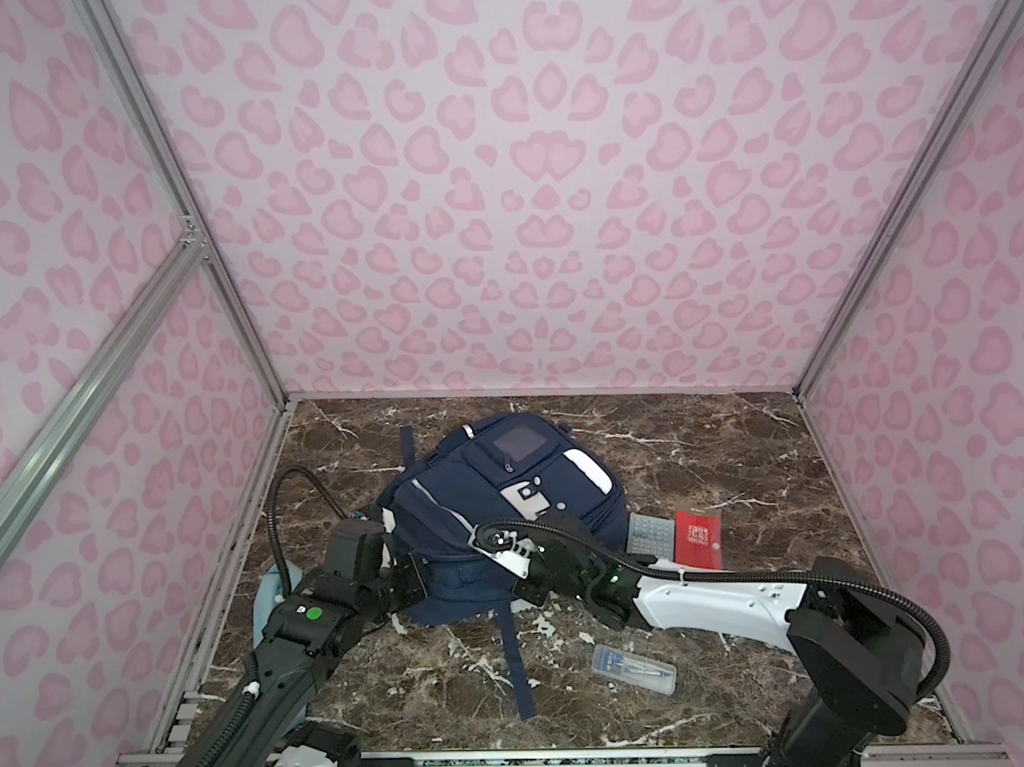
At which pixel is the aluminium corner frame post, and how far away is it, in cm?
(160, 148), 83.3 cm
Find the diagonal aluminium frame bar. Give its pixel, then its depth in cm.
(187, 245), 91.6 cm
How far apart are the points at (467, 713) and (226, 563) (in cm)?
54.0
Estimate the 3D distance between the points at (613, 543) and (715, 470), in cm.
28.9
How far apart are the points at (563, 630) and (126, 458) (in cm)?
71.2
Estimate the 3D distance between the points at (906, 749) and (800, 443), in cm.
56.3
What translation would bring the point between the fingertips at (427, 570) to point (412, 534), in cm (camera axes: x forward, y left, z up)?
5.8, 3.4, 4.4
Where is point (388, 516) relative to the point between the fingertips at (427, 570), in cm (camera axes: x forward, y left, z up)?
-4.3, 4.8, 8.6
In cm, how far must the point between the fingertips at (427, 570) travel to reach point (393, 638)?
15.6
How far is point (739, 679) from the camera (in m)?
0.840
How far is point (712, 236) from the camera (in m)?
0.988
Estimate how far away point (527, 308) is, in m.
1.099
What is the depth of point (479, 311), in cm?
111.4
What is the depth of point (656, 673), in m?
0.838
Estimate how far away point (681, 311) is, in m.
1.114
